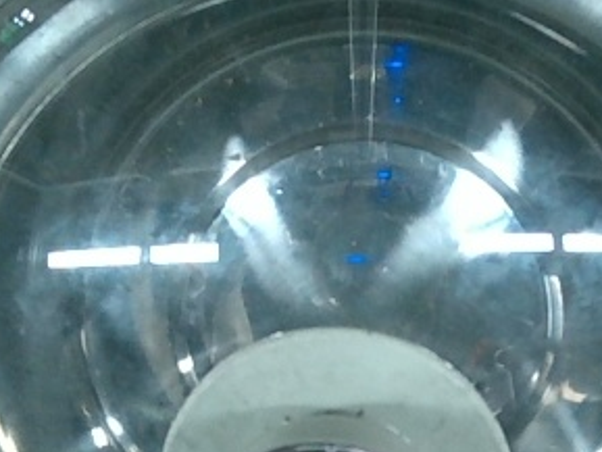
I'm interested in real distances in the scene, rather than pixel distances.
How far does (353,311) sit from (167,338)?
0.193 ft

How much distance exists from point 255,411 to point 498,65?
122 millimetres

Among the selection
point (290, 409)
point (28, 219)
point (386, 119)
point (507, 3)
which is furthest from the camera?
point (386, 119)

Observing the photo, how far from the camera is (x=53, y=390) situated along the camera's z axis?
9.50 inches

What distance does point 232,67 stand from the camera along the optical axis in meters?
0.228

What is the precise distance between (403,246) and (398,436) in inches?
4.15

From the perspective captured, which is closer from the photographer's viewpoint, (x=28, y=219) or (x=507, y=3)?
(x=507, y=3)

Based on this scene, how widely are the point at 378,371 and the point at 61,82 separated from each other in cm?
10.4

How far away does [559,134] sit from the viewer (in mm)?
230

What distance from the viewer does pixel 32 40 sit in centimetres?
18.7

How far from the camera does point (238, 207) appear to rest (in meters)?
0.256

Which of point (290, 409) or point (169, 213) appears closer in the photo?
point (290, 409)

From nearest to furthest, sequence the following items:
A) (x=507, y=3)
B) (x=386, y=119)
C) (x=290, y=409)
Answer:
(x=290, y=409), (x=507, y=3), (x=386, y=119)

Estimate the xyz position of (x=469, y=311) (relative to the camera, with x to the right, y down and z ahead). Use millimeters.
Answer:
(55, 28, 256)

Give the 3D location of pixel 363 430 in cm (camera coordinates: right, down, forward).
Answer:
(1.2, 4.0, 15.3)

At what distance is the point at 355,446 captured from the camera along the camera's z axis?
134 mm

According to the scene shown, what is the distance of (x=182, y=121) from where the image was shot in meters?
0.238

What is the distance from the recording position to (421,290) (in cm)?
25.8

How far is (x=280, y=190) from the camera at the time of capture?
255 mm

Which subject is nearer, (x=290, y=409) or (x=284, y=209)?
(x=290, y=409)

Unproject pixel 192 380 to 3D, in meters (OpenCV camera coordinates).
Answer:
(-0.026, 0.038, 0.200)

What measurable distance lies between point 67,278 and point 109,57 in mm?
71

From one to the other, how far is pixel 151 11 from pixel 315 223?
8.7 centimetres
